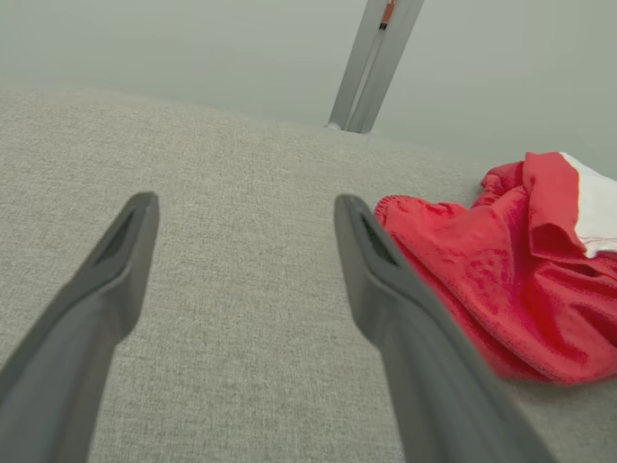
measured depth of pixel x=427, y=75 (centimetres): 73.8
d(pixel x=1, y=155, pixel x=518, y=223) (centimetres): 33.2
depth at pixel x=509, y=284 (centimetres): 24.9
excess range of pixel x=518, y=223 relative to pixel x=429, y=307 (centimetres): 19.3
